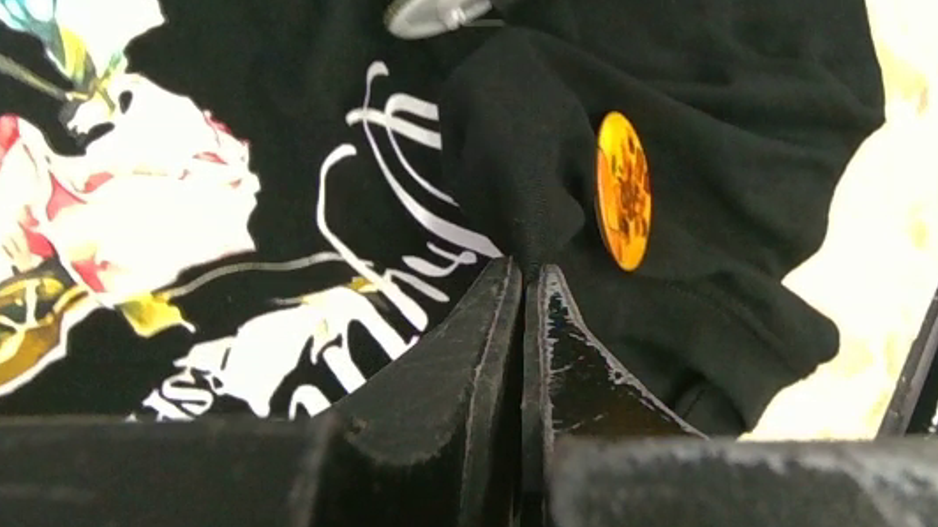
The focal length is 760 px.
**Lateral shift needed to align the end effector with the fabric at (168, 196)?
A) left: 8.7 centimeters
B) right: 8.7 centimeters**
A

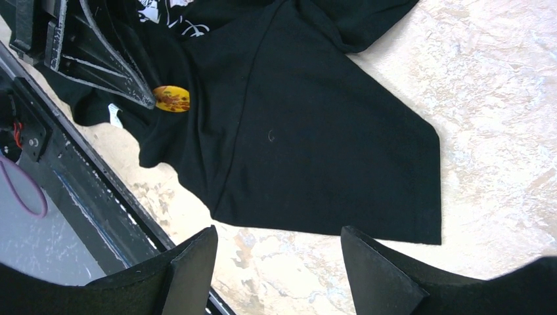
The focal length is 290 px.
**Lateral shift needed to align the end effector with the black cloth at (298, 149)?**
Right: 1.8 centimeters.

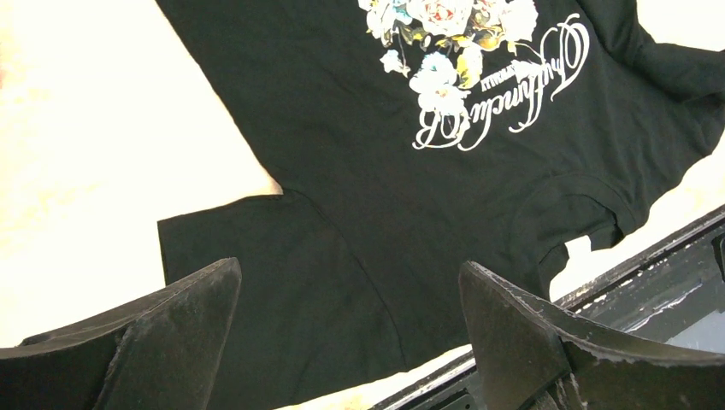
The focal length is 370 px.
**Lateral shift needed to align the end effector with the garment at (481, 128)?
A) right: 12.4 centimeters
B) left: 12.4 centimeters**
A

